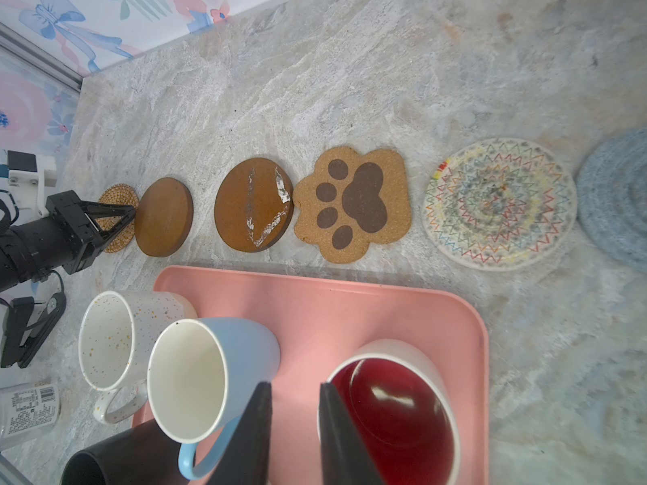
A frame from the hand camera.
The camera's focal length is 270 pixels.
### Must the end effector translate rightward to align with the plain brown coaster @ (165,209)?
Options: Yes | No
No

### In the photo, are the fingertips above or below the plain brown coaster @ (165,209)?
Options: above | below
below

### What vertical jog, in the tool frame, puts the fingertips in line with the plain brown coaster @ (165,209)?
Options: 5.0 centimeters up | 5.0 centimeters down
5.0 centimeters down

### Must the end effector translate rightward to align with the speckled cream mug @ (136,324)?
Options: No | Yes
No

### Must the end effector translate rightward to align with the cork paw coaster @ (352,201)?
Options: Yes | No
Yes

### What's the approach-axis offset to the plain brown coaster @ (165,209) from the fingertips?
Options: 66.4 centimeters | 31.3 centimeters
31.3 centimeters

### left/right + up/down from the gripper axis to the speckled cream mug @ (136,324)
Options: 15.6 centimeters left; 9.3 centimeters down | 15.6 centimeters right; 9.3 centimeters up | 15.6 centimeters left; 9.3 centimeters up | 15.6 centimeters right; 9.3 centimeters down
15.6 centimeters left; 9.3 centimeters down

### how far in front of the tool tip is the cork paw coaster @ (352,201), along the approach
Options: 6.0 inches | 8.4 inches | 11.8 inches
8.4 inches

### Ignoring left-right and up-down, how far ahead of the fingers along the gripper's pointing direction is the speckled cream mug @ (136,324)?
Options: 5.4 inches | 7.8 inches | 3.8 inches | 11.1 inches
5.4 inches

